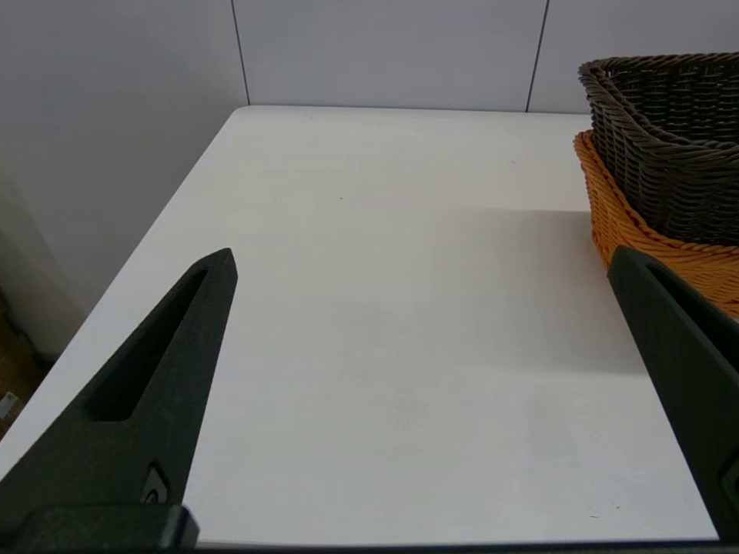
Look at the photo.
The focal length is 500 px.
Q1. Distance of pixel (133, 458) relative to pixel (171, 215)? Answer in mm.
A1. 465 mm

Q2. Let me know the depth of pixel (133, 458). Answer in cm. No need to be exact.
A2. 7 cm

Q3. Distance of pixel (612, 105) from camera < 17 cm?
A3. No

